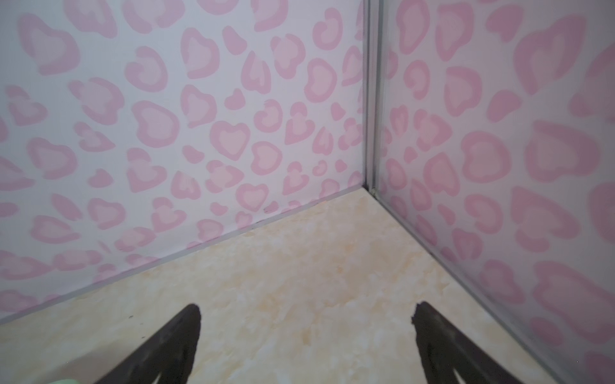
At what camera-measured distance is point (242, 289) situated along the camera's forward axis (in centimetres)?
37.8

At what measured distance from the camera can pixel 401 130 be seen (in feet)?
1.42

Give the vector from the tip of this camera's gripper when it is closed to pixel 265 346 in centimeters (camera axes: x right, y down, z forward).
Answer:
(-5.5, 15.5, 21.2)

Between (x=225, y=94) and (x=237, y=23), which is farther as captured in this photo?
(x=225, y=94)

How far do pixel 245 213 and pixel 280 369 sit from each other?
0.30 meters

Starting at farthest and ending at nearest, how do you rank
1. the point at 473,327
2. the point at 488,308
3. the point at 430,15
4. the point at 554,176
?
the point at 488,308 → the point at 430,15 → the point at 473,327 → the point at 554,176

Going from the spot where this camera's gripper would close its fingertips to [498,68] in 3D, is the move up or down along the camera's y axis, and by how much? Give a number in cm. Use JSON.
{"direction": "up", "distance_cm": 18.6}

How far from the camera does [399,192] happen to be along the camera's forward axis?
498 mm

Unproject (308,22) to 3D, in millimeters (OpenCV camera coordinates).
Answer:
(5, -268, 364)

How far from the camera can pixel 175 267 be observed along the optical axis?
0.44 meters

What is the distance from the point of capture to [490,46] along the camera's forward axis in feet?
0.83

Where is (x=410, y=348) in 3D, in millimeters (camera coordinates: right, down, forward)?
(135, 189, 277)

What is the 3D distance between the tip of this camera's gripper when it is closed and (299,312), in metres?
0.27

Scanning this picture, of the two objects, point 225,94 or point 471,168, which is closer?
point 471,168

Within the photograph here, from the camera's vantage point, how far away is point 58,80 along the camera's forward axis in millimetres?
300

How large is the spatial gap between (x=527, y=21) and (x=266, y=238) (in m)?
0.47

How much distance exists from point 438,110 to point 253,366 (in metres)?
0.45

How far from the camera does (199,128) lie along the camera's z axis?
388mm

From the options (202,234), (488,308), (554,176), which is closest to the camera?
(554,176)

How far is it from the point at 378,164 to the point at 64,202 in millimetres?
623

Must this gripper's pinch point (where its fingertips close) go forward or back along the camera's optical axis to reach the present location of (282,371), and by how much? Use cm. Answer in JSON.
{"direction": "forward", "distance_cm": 18.5}

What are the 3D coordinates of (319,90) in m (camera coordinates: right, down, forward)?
(0.027, -0.186, 0.424)

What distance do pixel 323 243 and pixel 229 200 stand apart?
223 mm

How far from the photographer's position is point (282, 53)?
0.37m

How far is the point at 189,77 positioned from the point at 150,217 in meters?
0.27

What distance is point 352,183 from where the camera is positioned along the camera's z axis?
57.3 centimetres

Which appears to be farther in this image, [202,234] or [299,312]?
[202,234]
